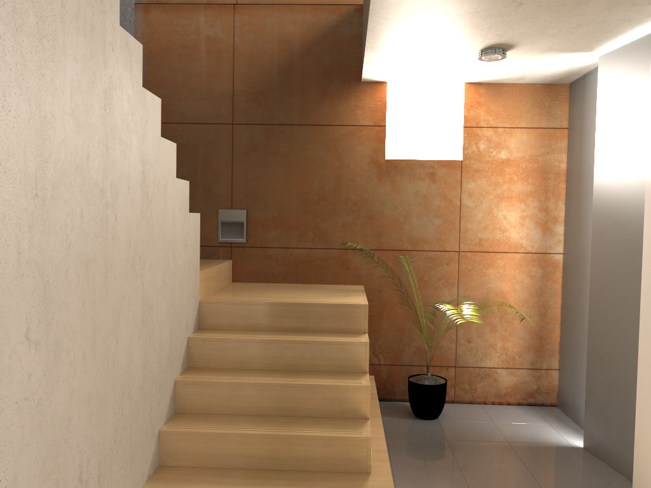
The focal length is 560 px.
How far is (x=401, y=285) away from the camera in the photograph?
4.09m

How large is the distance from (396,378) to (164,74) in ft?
9.94

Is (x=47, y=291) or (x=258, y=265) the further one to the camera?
(x=258, y=265)

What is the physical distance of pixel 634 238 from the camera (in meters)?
3.19

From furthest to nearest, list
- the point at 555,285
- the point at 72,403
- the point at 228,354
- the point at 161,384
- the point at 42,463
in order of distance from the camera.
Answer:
the point at 555,285 → the point at 228,354 → the point at 161,384 → the point at 72,403 → the point at 42,463

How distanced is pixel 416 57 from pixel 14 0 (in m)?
2.71

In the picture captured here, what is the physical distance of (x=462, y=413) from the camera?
425 cm

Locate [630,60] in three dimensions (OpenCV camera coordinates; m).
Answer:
(1.75, -1.06, 3.24)

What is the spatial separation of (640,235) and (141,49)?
2.76 metres

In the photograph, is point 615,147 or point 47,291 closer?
point 47,291

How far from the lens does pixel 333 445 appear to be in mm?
2755

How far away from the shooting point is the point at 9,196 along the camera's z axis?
1511mm

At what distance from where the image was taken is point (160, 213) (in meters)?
2.74

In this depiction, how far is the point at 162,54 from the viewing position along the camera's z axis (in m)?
4.45

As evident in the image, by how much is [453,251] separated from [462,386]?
42.3 inches

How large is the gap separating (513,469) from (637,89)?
2.29m

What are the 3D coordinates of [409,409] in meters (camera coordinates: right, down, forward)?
(0.64, 1.27, 4.32)

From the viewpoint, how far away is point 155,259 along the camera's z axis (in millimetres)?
2681

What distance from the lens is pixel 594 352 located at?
354 cm

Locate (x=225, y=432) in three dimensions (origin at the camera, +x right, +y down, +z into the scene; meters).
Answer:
(-0.49, 0.93, 2.77)

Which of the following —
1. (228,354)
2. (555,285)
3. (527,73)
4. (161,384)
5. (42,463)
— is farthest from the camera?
(555,285)

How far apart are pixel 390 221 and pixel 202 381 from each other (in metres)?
2.06

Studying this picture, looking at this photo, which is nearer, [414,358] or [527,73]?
[527,73]
